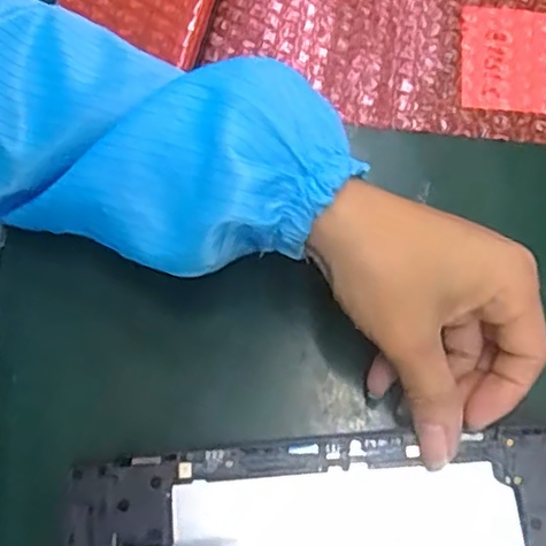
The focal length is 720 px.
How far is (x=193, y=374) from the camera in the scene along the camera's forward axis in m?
0.35

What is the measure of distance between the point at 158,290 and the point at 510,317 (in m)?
0.17

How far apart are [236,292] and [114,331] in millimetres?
63

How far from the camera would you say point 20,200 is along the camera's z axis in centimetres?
33.0

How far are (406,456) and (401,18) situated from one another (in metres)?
0.24

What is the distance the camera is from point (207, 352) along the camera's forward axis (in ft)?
1.15

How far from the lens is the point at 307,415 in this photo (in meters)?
0.33

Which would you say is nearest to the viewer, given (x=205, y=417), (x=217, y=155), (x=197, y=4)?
(x=217, y=155)

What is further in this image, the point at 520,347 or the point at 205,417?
the point at 205,417

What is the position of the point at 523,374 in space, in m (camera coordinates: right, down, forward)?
(0.100, 0.040, 0.296)

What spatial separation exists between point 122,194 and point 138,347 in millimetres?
86

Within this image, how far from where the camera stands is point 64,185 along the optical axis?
0.31 meters

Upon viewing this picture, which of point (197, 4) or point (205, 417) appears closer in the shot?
point (205, 417)

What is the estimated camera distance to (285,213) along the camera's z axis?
11.20 inches

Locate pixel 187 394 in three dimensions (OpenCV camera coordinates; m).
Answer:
(-0.041, 0.057, 0.346)

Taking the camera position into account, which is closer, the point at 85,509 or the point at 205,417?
the point at 85,509

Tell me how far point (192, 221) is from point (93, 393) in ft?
0.37

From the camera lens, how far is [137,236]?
30.7cm

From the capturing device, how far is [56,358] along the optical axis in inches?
13.75

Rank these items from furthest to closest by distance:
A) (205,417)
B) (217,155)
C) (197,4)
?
(197,4)
(205,417)
(217,155)

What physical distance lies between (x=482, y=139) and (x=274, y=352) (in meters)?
0.16

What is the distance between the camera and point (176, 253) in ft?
0.98

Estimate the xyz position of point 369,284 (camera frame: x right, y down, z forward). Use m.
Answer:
(0.038, 0.004, 0.284)
